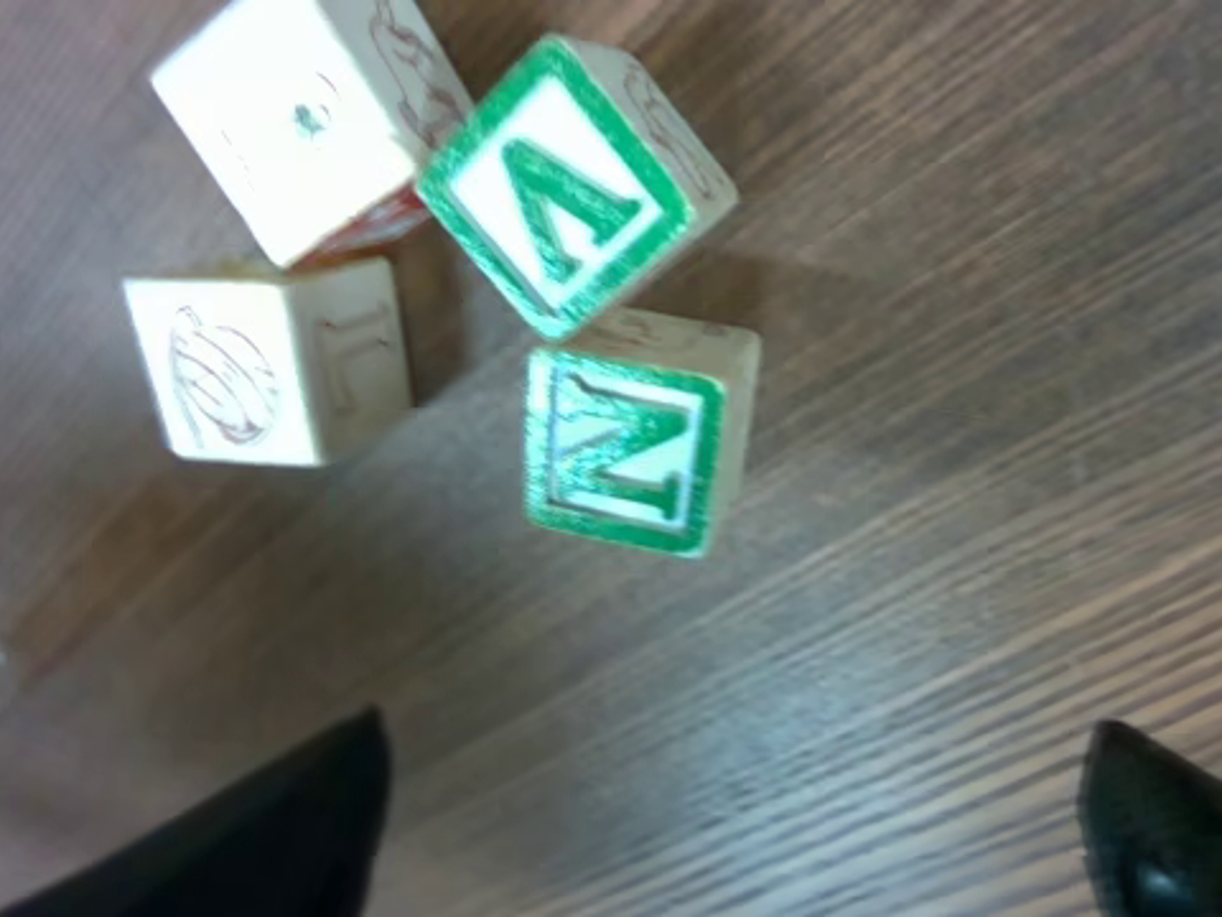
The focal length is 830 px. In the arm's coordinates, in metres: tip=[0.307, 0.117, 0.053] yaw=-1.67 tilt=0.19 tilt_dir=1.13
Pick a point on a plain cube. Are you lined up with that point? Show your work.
Plain cube: pixel (276, 368)
Going straight down, the gripper lands at: (798, 523)
Error right in the image ≈ -0.080 m
Error up in the image ≈ 0.033 m
Image right, in the arm's axes = (cos(yaw), sin(yaw)) = (cos(-1.67), sin(-1.67)) = (-0.099, -0.995)
Image up, in the arm's axes = (-sin(yaw), cos(yaw)) = (0.995, -0.099)
Move = error right · image right + error up · image up = -0.080 · (-0.099, -0.995) + 0.033 · (0.995, -0.099) = (0.041, 0.076) m
New position = tip + move = (0.307, 0.117) + (0.041, 0.076) = (0.348, 0.193) m
Distance to move = √(0.041² + 0.076²) = 0.086 m
Lined up (within 0.02 m)? 0.086 ≥ 0.02, so no
